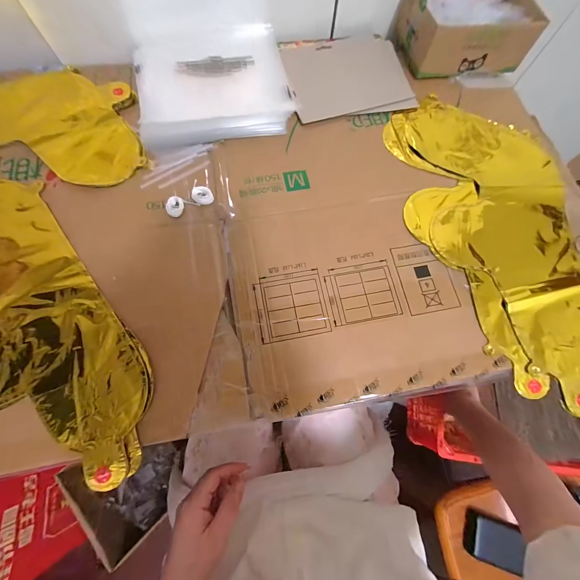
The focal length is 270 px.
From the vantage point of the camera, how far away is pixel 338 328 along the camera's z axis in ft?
1.061

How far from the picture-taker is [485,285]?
34.3 centimetres

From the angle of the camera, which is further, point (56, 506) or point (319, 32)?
point (56, 506)

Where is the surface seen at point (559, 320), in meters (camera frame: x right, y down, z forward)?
(0.328, 0.037, 0.333)

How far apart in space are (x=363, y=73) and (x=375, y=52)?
43 mm

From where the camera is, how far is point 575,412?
0.306 m

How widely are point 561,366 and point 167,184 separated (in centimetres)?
54.0

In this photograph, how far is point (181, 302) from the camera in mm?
320

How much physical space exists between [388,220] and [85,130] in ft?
1.471

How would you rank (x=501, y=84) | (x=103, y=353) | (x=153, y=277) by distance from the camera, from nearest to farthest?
(x=103, y=353) → (x=153, y=277) → (x=501, y=84)

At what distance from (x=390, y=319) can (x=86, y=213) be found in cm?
41.0

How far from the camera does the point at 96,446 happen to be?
0.270 meters

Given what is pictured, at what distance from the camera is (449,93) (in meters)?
0.456

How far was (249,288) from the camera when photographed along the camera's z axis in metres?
0.334

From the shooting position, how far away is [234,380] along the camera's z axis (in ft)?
1.000

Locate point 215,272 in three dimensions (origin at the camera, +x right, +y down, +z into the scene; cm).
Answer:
(-9.3, -2.2, 33.8)

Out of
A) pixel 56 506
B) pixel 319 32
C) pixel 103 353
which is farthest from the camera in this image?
pixel 56 506

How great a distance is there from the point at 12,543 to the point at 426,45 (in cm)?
126.8

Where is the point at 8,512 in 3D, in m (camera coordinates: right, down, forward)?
(-0.624, 0.493, 0.607)

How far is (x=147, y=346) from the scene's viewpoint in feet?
0.998

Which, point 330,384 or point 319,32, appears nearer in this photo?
point 330,384

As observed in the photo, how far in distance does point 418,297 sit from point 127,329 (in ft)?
1.134

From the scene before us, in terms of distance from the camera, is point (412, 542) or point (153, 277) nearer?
point (153, 277)
